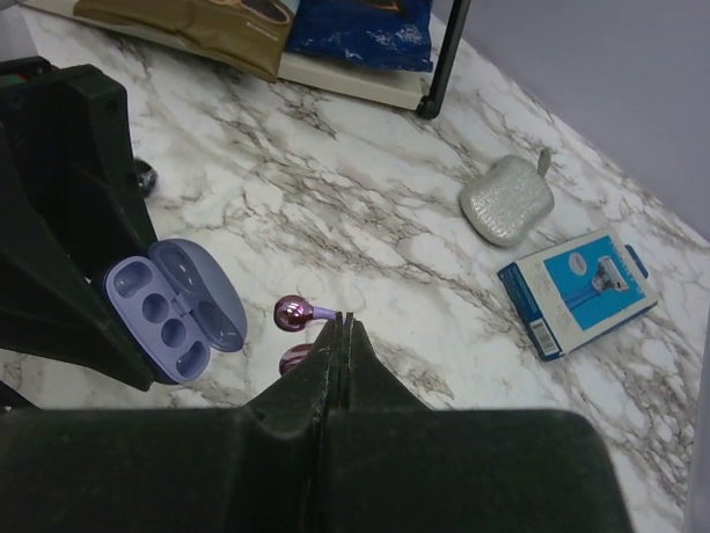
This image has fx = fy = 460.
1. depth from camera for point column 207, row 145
Approx. 18.0 inches
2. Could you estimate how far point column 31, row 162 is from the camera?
Approx. 7.1 inches
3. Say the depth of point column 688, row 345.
Approx. 23.2 inches
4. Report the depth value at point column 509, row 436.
Approx. 1.3 inches
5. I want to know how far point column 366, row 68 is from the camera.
Approx. 21.0 inches
